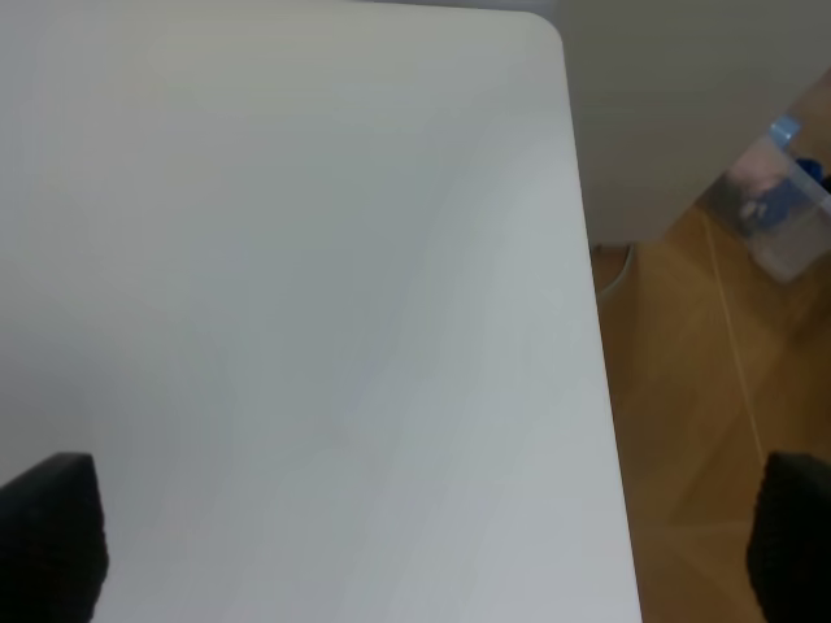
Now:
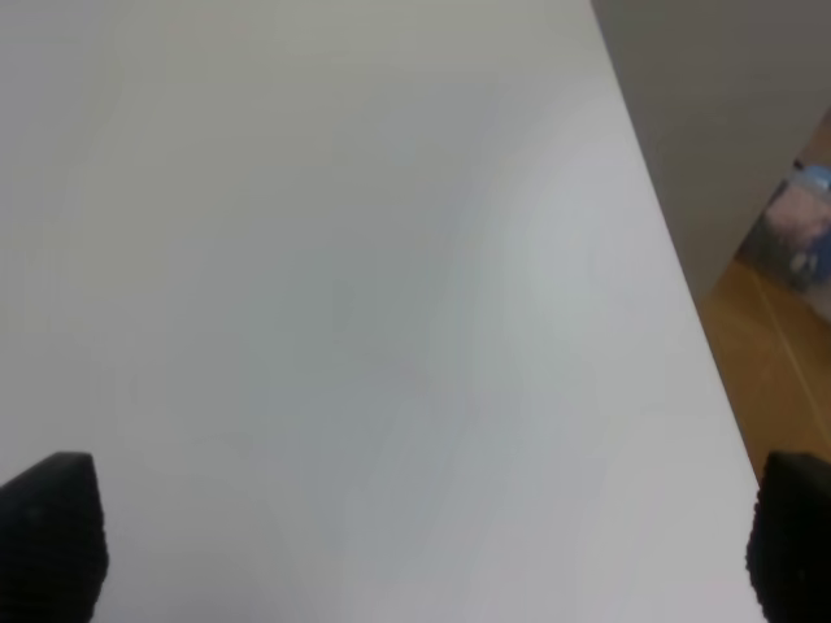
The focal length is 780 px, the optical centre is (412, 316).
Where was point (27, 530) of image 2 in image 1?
on the gripper
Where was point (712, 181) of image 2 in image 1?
[675, 159]
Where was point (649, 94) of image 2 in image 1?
[626, 88]
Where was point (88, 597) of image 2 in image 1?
on the gripper
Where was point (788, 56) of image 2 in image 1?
[765, 65]
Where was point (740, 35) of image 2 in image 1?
[722, 46]
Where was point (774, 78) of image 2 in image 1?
[748, 82]
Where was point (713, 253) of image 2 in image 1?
[667, 214]
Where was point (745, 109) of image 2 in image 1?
[717, 105]
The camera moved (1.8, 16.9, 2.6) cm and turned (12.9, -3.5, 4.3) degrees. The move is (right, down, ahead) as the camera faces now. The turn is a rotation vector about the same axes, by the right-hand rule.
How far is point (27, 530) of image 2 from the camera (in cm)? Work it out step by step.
Match in image 1: it moves with the camera, so can't triangulate
Estimated depth ≈ 9.7 cm
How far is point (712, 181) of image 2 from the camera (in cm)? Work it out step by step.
Match in image 1: (675, 159)
Lens distortion: small
With the camera's turn undone = (675, 159) rotated by (-12.9, 3.5, -4.3) degrees = (717, 314)
Parallax in y = 314 − 181 = 133 px
Pixels from centre = 314 − 316 = -2 px
Depth = (focal length × move down − pixels from centre × move ahead) / parallax = (780 × 16.9 − (-2) × 2.6) / 133 = (13182 − (-5.2)) / 133 = 13187.2 / 133 = 99.2 cm
